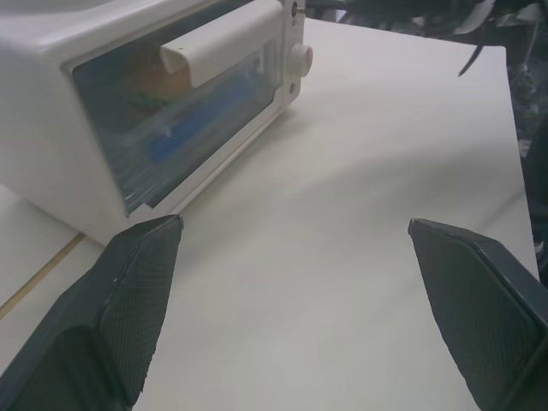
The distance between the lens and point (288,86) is 39.6 centimeters.
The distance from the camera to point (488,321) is 6.7 centimeters.
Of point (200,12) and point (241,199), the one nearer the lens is point (200,12).
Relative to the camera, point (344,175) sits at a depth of 35.1 centimeters.
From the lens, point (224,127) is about 33.2 centimeters away.
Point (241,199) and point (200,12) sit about 15.9 centimeters from each other.
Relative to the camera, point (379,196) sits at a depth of 33.0 centimeters.
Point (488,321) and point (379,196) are 27.2 centimeters apart.
